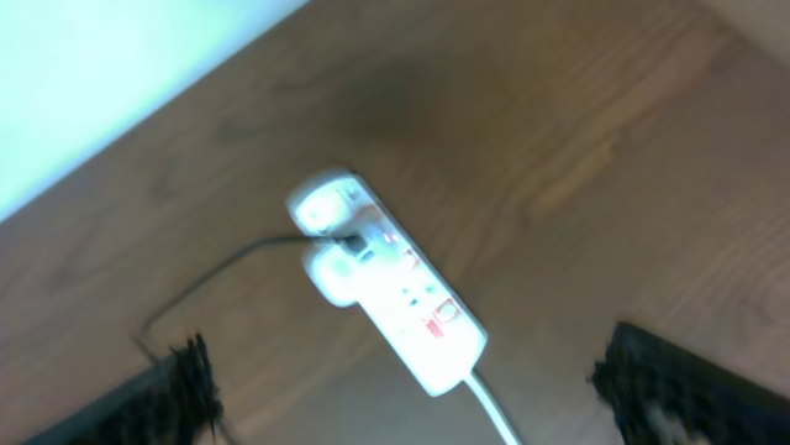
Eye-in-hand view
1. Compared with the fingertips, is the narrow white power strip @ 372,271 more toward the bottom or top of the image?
top
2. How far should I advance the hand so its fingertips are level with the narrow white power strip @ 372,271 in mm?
204 millimeters
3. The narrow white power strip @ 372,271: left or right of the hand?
left
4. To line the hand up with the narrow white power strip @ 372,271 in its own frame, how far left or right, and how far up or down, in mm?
left 17 millimeters, down 99 millimeters
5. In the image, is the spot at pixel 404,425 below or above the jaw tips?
below
